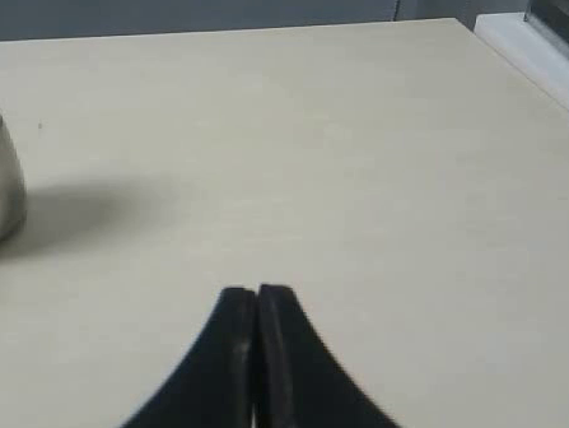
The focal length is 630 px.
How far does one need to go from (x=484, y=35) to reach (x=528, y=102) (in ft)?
0.466

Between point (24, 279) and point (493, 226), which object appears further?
point (493, 226)

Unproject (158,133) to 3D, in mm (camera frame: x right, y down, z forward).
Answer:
(-101, -65, 495)

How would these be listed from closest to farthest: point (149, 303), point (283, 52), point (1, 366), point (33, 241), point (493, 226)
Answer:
point (1, 366)
point (149, 303)
point (33, 241)
point (493, 226)
point (283, 52)

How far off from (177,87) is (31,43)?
0.182 meters

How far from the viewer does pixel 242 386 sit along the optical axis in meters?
0.085

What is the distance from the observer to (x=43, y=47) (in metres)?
0.611

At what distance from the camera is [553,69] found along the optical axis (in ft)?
1.927

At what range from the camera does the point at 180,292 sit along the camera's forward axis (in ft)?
1.196

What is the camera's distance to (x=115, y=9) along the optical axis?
891 millimetres

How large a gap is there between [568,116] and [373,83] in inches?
6.57

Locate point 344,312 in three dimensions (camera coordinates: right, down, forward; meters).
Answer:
(0.033, 0.055, 0.360)

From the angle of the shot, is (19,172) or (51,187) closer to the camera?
(19,172)

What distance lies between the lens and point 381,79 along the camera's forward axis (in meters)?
0.583

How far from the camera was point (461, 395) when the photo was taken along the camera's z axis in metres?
0.323

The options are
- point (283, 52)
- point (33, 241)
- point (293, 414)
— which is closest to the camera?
point (293, 414)

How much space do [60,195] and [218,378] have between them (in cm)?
37.4

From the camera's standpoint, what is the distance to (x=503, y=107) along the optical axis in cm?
55.1

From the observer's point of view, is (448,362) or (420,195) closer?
(448,362)

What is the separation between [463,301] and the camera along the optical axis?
37.1 cm

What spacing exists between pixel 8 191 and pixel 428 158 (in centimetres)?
29.9

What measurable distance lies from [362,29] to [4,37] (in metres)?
0.528

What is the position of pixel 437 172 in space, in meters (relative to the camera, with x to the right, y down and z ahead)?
(0.113, -0.031, 0.470)
